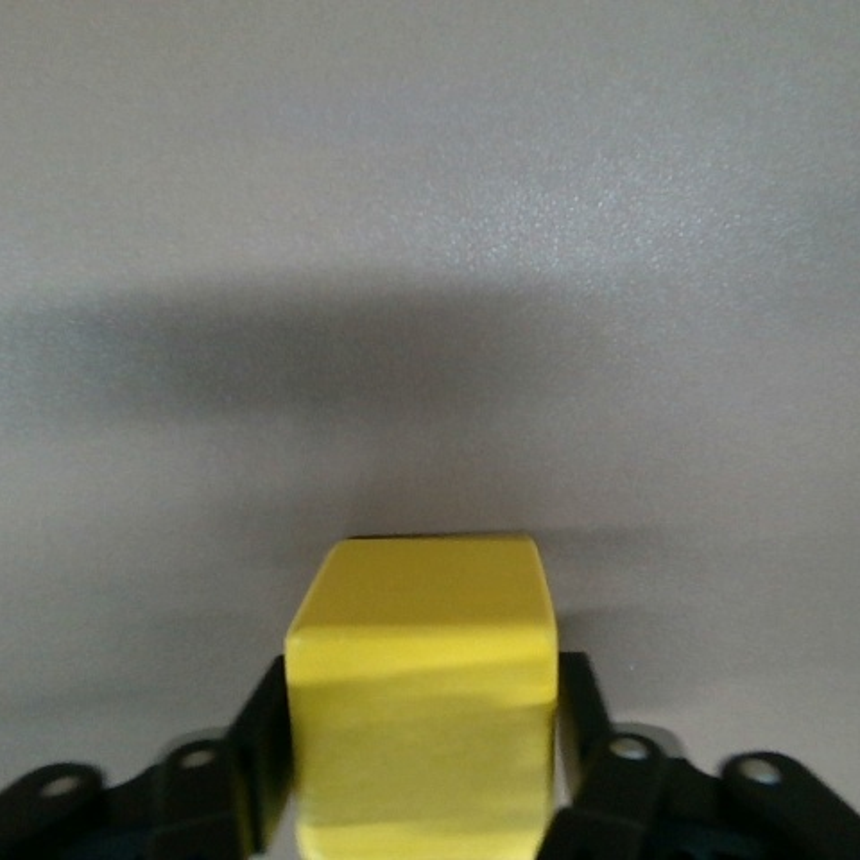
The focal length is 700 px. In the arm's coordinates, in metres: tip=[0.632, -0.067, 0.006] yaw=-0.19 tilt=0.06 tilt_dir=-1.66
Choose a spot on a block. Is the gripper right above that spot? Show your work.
Block: at (421, 679)
Spot straight below the gripper: (431, 685)
Offset right in the image: about 0.000 m
Offset up in the image: about 0.021 m
Image right, in the arm's axes = (cos(yaw), sin(yaw)) = (cos(-0.19), sin(-0.19)) = (0.982, -0.189)
Image up, in the arm's axes = (-sin(yaw), cos(yaw)) = (0.189, 0.982)
Move = offset right * image right + offset up * image up = 0.000 * (0.982, -0.189) + 0.021 * (0.189, 0.982) = (0.004, 0.021) m
Target = tip + move = (0.632, -0.067) + (0.004, 0.021) = (0.636, -0.046) m
Distance to move = sqrt(0.004^2 + 0.021^2) = 0.021 m
Lined up (within 0.02 m)? 0.021 >= 0.02, so no
